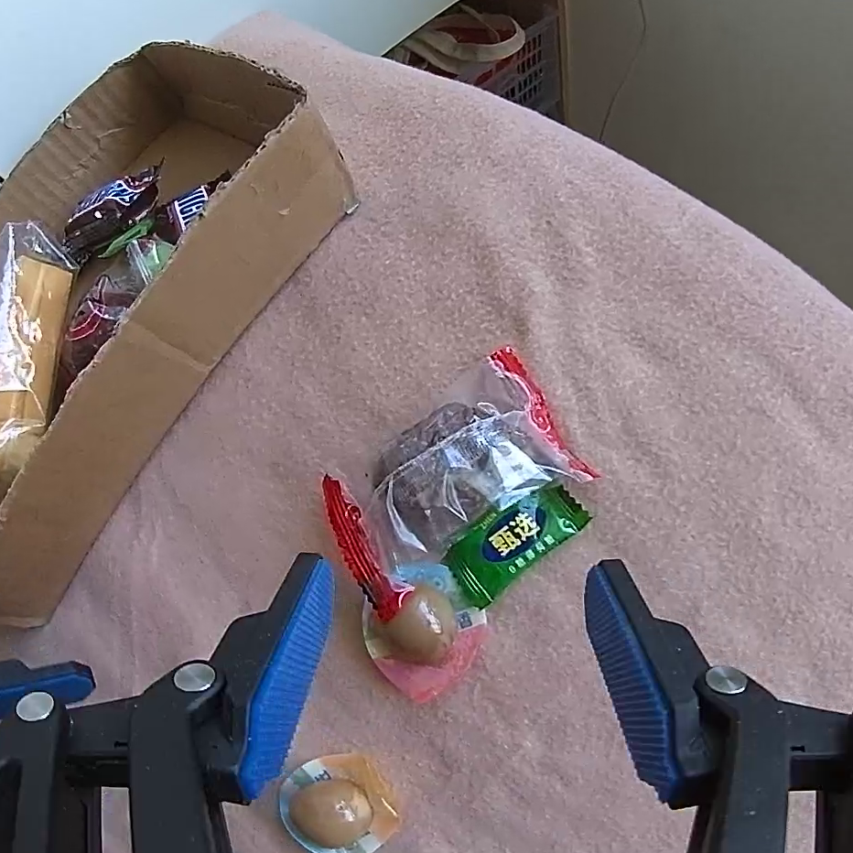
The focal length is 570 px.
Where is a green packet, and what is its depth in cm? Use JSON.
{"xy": [502, 544], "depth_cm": 17.3}
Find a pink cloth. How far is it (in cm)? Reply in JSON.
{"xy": [838, 527], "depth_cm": 15.7}
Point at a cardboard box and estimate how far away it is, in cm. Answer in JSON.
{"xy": [198, 110], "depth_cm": 25.3}
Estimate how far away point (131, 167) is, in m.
0.260
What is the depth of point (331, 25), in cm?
36.9
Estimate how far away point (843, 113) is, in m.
0.404
